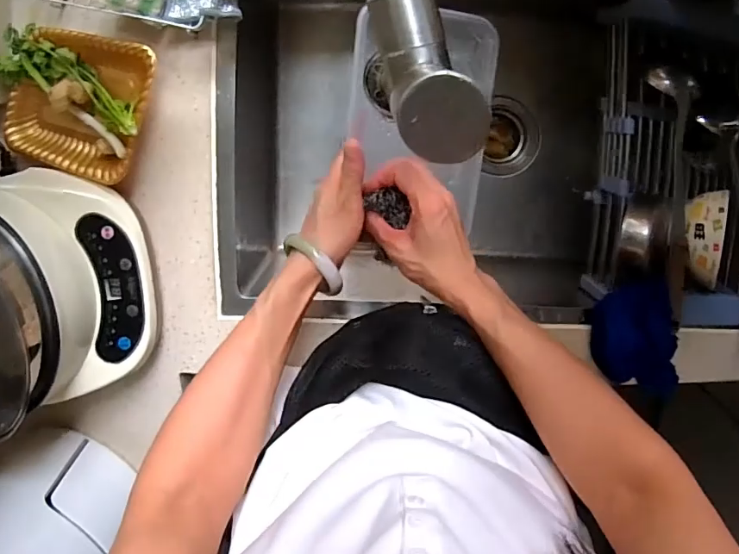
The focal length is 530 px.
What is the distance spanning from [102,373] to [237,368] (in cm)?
23.1

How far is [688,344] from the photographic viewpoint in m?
0.56

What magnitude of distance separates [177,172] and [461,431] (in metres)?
0.38

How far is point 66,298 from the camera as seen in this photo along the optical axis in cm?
45.8

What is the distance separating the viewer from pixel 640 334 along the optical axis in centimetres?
54.8

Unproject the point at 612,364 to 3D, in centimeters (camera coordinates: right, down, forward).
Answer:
(28.0, 9.8, 56.0)

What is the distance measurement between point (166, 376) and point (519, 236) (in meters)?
0.51

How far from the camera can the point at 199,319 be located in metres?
0.57

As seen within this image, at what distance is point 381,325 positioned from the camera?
17.70 inches

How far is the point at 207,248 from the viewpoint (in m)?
0.55

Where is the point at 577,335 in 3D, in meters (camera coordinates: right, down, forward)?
(0.228, 0.063, 0.550)

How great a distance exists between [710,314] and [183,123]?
25.34 inches

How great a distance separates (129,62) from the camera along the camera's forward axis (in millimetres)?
466

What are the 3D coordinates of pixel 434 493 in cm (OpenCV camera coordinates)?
(3.9, 13.0, 30.0)

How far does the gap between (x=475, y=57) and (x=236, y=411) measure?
385 mm

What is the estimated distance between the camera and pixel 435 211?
1.447ft

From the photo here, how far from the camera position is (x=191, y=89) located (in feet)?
1.64

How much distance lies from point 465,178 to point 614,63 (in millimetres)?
251
